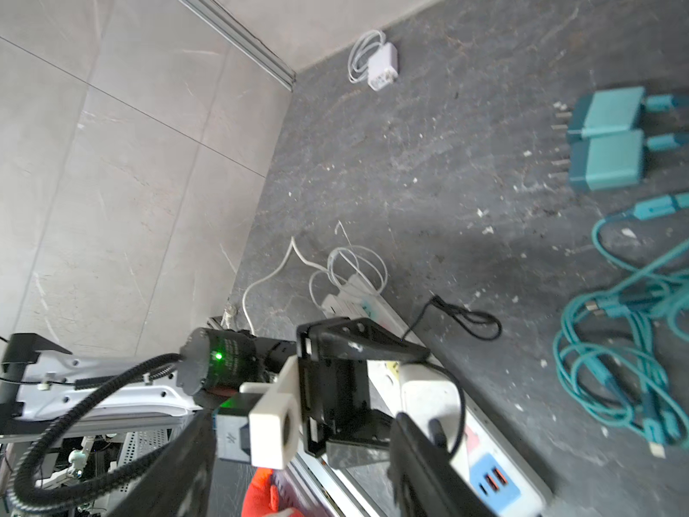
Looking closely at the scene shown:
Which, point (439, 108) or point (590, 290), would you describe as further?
point (439, 108)

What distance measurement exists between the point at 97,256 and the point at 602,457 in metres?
0.89

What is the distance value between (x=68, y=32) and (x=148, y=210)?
1.203ft

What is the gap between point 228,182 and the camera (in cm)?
80.6

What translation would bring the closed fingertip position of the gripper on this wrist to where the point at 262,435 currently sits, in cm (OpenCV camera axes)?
(-3.3, 4.6, 6.9)

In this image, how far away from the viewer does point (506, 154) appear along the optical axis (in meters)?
0.38

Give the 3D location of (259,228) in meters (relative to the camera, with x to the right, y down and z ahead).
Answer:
(-0.234, -0.076, 0.756)

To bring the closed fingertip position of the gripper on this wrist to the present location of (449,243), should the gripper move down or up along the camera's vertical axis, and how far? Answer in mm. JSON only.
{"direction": "up", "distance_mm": 68}

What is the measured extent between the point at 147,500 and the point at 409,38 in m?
0.66

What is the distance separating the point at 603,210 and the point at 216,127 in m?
0.80

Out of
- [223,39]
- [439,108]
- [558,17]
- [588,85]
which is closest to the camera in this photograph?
[588,85]

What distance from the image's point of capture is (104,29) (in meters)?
0.56

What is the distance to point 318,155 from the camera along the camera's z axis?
64.7 centimetres

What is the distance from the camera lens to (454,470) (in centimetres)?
7.2

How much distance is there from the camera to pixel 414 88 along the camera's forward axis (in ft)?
1.65

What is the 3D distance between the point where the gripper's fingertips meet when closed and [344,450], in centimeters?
15.3

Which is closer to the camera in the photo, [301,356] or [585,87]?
[301,356]

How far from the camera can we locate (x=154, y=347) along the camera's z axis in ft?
2.47

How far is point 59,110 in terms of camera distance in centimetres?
52.7

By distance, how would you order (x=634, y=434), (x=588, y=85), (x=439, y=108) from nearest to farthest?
1. (x=634, y=434)
2. (x=588, y=85)
3. (x=439, y=108)

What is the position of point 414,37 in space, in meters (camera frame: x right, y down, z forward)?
(0.118, -0.363, 0.530)

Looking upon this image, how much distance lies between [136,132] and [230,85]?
0.918 feet

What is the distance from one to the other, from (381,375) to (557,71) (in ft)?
1.28

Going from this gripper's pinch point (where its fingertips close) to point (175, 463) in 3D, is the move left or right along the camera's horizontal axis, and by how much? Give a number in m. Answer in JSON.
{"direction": "left", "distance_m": 0.027}

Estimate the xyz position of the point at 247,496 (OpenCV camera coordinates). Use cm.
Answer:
(-16.6, 38.0, 47.3)

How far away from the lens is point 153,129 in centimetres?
65.3

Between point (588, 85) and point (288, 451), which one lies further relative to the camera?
point (588, 85)
